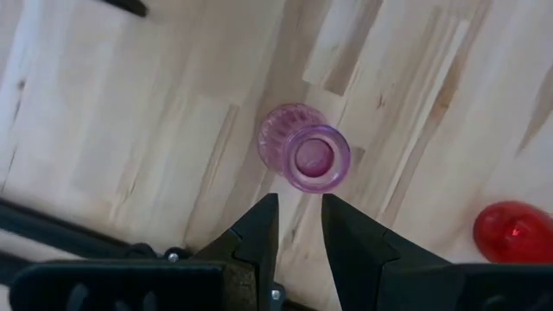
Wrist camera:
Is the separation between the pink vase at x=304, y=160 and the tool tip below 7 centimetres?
yes
